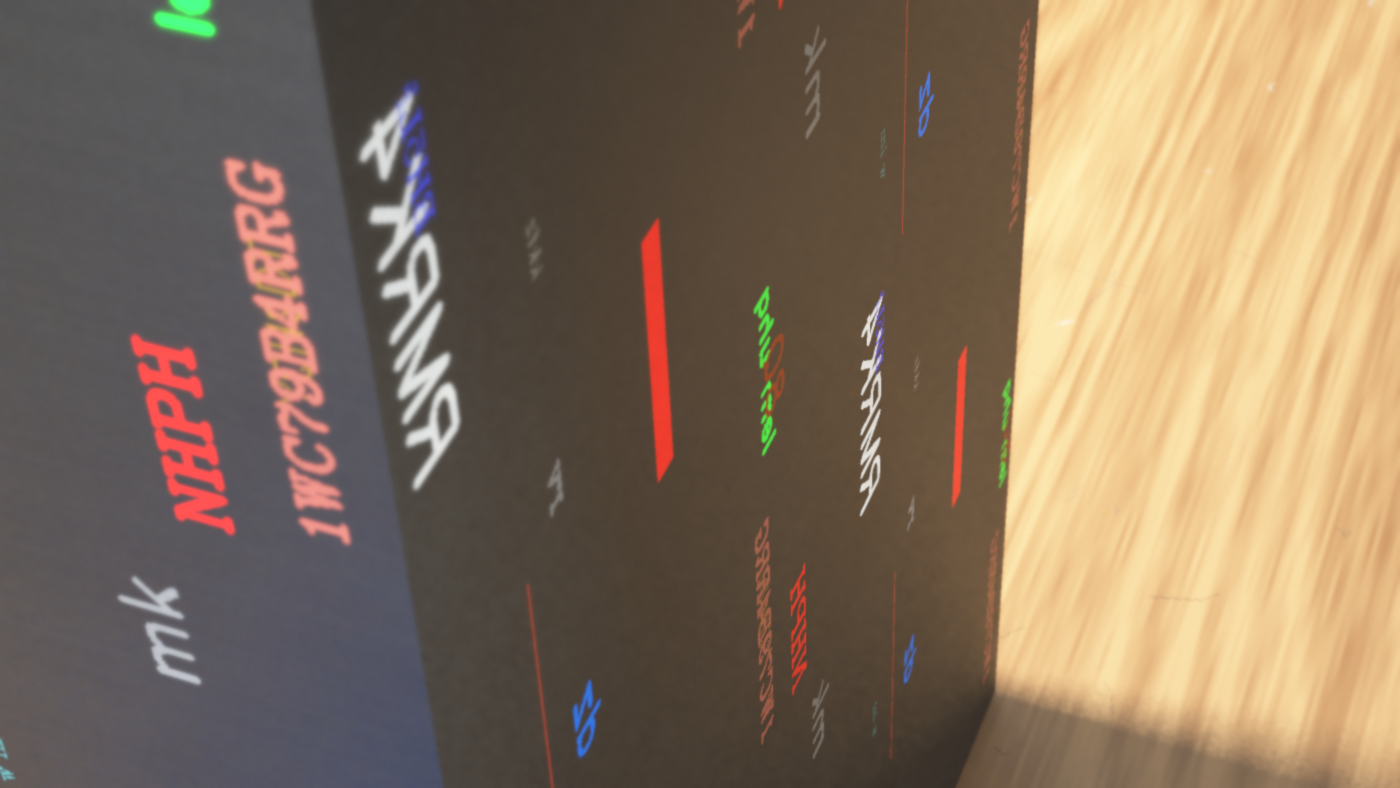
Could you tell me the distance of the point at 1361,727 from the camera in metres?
0.471

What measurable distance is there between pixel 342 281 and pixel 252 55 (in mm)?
19

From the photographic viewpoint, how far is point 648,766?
277 mm

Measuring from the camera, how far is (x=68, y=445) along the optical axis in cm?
20.8

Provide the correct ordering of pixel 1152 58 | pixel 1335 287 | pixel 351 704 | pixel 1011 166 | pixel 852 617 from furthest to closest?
pixel 1152 58 → pixel 1335 287 → pixel 1011 166 → pixel 852 617 → pixel 351 704

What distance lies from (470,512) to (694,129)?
50mm

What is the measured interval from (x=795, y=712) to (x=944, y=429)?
0.064 meters

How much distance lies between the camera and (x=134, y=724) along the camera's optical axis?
0.233 m

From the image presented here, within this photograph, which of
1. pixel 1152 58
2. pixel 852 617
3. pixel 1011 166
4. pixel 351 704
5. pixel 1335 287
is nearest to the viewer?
pixel 351 704

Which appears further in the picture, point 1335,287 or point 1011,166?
point 1335,287

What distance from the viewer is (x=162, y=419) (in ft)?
0.658

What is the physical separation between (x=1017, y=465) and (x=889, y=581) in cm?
16.0

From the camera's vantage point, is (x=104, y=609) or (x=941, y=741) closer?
(x=104, y=609)

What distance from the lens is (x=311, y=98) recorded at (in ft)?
0.559

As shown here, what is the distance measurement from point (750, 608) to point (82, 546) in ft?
0.339

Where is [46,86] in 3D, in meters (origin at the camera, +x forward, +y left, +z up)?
(0.180, 0.046, 0.022)

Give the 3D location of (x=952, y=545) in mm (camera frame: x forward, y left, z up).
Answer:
(408, -40, -24)

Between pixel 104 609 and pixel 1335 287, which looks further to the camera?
pixel 1335 287

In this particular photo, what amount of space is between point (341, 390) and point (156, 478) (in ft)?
0.082

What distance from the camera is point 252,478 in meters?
0.201

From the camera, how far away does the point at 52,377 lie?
0.202 meters

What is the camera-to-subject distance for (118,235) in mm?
188

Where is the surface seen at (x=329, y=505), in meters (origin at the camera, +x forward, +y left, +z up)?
(0.200, 0.029, -0.009)
